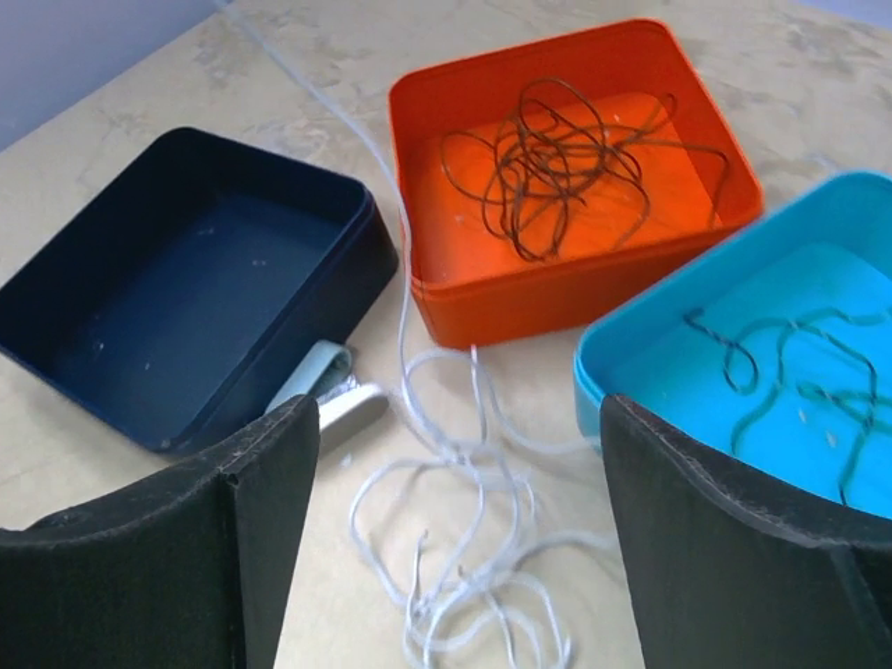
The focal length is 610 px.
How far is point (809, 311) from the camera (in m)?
0.319
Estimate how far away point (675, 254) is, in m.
0.299
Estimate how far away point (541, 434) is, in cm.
31.4
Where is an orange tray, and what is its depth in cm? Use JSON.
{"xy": [495, 298], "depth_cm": 31.1}
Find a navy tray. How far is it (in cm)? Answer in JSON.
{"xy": [220, 264], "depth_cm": 41.7}
